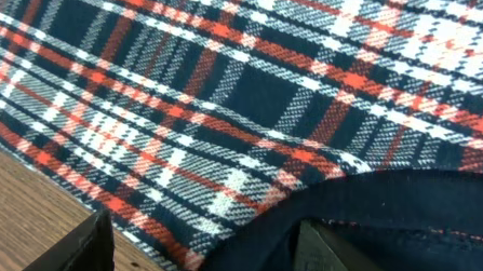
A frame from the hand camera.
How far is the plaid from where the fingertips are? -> 2.5 inches
